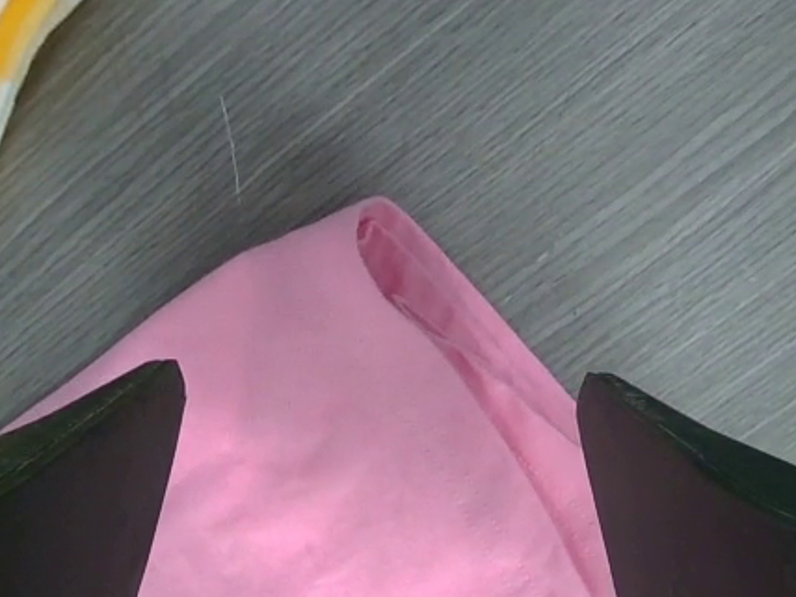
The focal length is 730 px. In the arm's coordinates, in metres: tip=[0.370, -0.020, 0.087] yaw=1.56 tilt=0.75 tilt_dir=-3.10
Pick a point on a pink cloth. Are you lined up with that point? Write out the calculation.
Pink cloth: pixel (376, 575)
Where the gripper would land, going straight down: (391, 333)
Error right in the image ≈ -0.004 m
Error up in the image ≈ -0.079 m
Image right, in the arm's axes = (cos(yaw), sin(yaw)) = (cos(1.56), sin(1.56)) = (0.011, 1.000)
Image up, in the arm's axes = (-sin(yaw), cos(yaw)) = (-1.000, 0.011)
Move = error right × image right + error up × image up = -0.004 × (0.011, 1.000) + (-0.079) × (-1.000, 0.011) = (0.079, -0.005) m
Goal = tip + move = (0.370, -0.020) + (0.079, -0.005) = (0.449, -0.025) m
Length of the move = √(0.079² + (-0.005)²) = 0.079 m
Lined up (within 0.02 m)? 0.079 ≥ 0.02, so no
